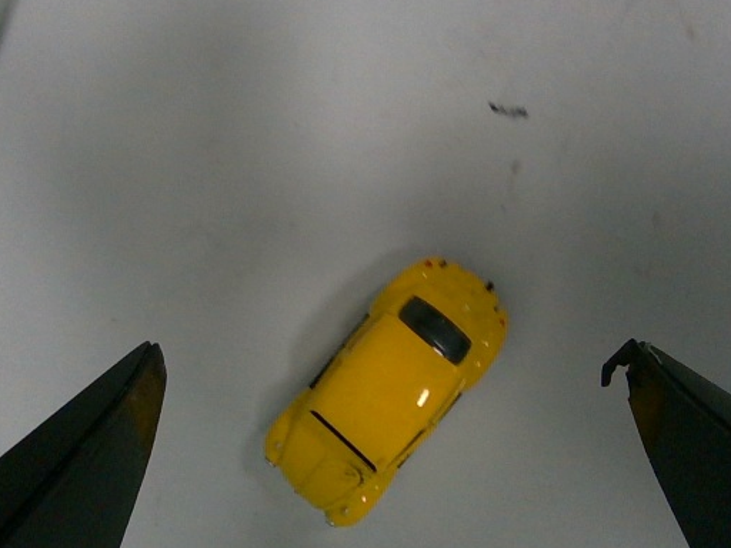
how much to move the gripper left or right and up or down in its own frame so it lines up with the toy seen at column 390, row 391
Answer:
right: 9 mm, down: 66 mm
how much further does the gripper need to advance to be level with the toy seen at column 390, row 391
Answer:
52 mm
